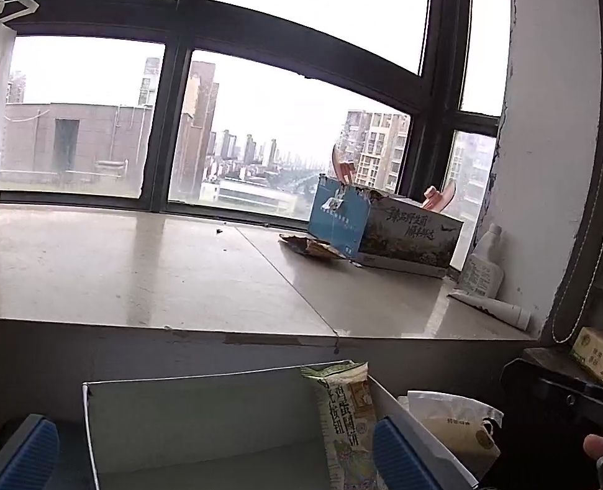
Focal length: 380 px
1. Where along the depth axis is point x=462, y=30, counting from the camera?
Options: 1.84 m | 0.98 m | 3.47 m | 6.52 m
0.98 m
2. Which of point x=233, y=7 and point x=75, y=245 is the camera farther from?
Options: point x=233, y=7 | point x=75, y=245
point x=233, y=7
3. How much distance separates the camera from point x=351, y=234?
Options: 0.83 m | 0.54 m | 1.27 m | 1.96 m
0.83 m
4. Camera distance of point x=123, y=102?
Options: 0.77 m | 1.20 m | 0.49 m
0.77 m
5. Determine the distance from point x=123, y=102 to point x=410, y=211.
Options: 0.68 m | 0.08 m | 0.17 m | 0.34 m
0.68 m
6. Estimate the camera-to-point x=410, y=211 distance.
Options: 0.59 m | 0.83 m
0.83 m
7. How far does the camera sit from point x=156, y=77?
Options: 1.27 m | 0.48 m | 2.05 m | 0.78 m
0.78 m
